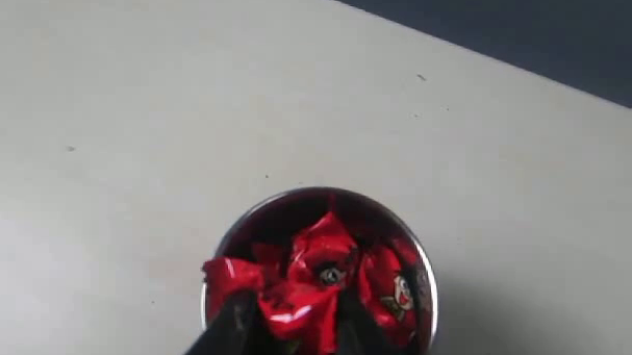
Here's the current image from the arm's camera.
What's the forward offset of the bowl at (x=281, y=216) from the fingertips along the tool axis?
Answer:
Roughly 1.5 inches ahead of the tips.
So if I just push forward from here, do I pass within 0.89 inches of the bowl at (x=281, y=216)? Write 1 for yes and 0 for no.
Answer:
1
